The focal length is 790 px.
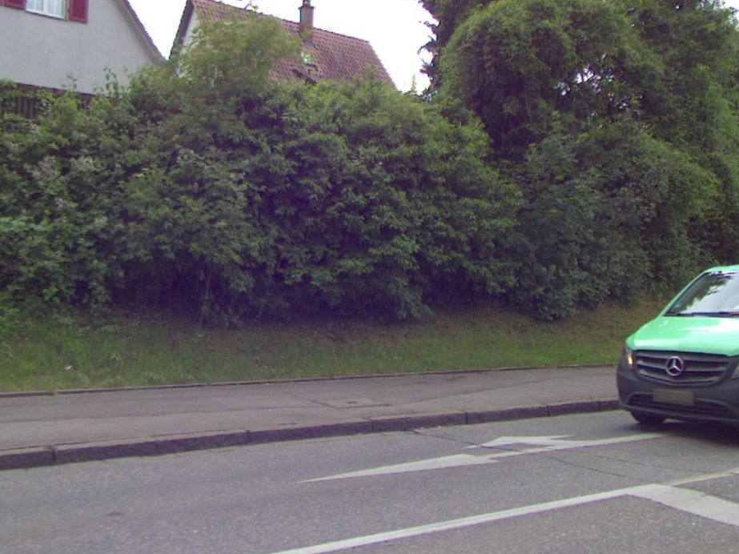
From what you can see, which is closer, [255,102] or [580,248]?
[255,102]

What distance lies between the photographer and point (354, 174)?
1261 centimetres

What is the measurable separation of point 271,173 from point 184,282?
2.26 meters

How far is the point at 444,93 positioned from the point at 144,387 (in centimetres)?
1013

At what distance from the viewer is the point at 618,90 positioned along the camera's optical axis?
20.5 meters

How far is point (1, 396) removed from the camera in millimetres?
8165

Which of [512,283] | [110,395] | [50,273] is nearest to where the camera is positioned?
[110,395]

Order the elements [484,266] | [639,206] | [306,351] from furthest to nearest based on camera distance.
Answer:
[639,206] → [484,266] → [306,351]

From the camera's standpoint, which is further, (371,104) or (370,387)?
(371,104)

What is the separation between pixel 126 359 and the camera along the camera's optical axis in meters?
9.98

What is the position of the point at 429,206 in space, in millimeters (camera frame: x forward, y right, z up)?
(13288, 971, 1140)

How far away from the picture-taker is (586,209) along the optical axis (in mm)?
16343

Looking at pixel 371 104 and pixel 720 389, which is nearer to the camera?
pixel 720 389

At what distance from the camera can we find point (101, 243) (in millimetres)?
11288

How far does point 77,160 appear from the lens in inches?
438

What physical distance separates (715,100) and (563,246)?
9481 millimetres

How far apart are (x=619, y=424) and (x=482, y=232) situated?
247 inches

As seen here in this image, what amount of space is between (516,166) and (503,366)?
6178 millimetres

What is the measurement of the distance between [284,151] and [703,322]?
20.8 feet

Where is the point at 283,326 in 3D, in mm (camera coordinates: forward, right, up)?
(12396, -1374, -743)

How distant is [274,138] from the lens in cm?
1236

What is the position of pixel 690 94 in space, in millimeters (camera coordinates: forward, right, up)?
(22797, 8797, 4888)

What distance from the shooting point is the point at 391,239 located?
489 inches
